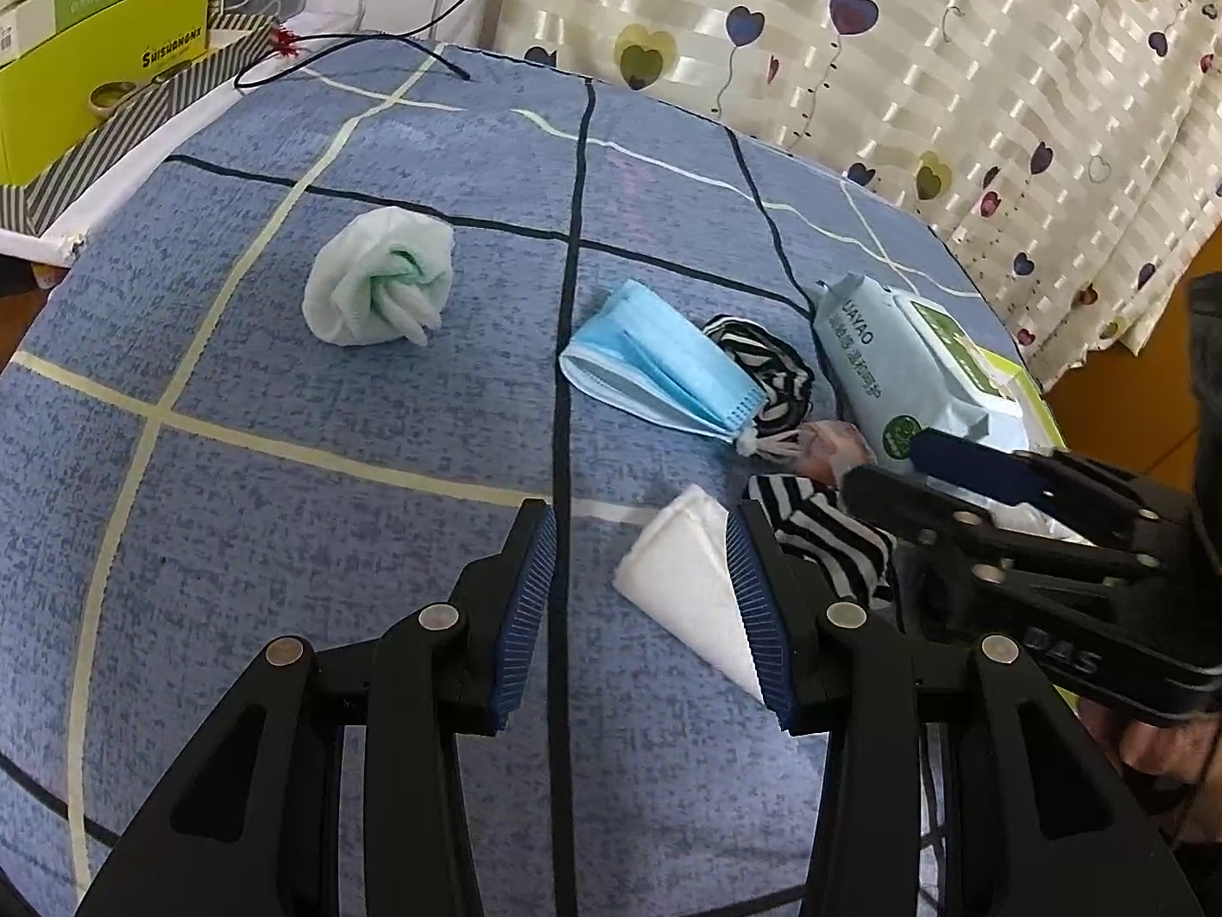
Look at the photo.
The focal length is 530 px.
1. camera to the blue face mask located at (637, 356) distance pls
approx. 22.9 centimeters
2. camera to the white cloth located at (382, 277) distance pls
approx. 17.9 centimeters
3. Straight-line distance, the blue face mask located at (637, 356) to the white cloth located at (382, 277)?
approx. 11.0 centimeters
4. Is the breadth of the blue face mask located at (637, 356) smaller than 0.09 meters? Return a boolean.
true
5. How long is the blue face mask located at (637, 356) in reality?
approx. 8.2 centimeters
